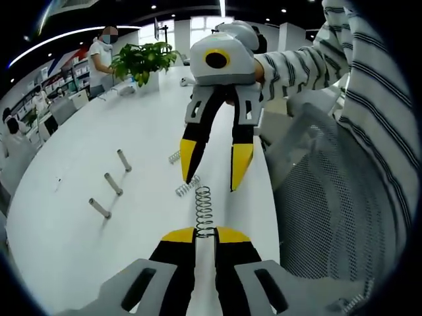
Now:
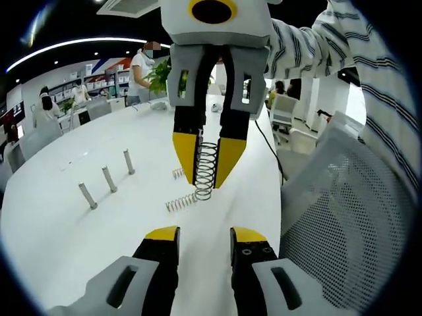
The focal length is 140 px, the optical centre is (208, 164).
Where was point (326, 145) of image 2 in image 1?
[301, 117]
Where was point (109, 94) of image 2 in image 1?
[69, 91]
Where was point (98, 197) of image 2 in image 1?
[108, 205]
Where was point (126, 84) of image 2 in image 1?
[85, 75]
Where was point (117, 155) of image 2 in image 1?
[105, 155]
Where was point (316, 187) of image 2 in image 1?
[296, 152]
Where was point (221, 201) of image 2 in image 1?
[219, 176]
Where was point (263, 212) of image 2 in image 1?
[255, 178]
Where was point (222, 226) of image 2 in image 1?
[227, 197]
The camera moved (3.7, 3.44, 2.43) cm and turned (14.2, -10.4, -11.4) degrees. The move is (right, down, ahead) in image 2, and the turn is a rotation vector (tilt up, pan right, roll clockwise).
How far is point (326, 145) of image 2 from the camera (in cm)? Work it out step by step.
In image 1: (301, 117)
Lens distortion: too large to triangulate
Depth by eye ≈ 18.1 cm
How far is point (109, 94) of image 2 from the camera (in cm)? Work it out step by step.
In image 1: (69, 91)
Lens distortion: too large to triangulate
Depth by eye ≈ 292.4 cm
